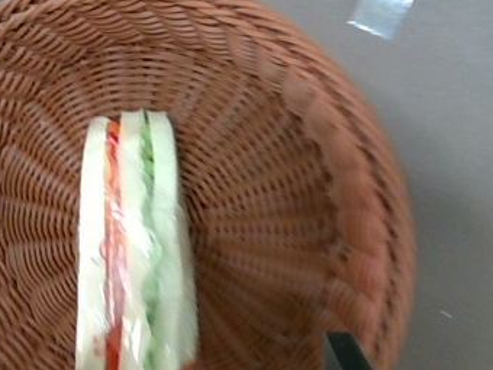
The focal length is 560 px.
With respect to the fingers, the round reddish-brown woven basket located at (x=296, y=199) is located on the right.
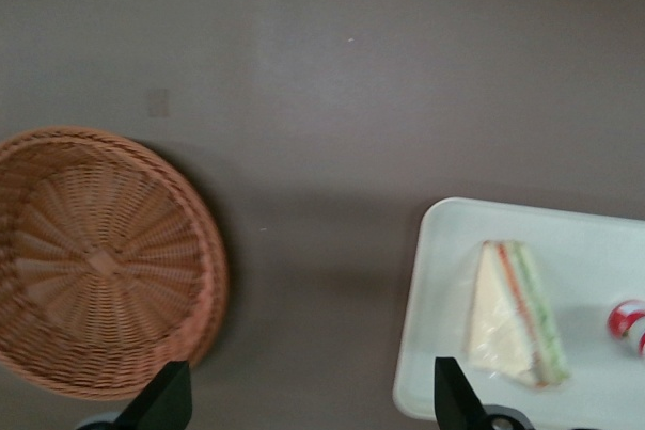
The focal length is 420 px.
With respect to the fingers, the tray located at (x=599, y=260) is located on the right.
